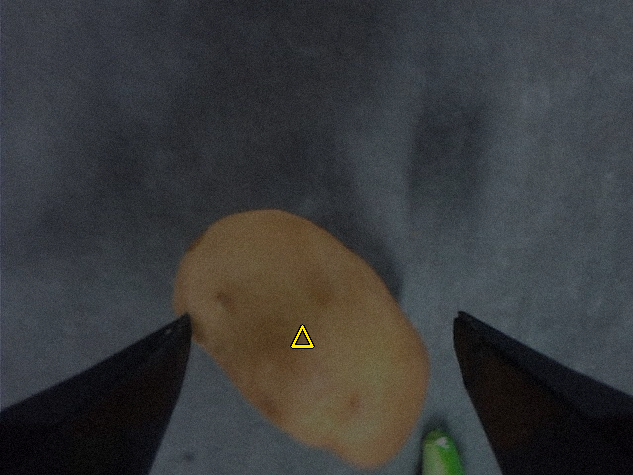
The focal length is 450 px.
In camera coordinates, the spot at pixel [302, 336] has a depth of 12.5cm.
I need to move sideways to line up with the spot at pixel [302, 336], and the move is 0.6cm left.
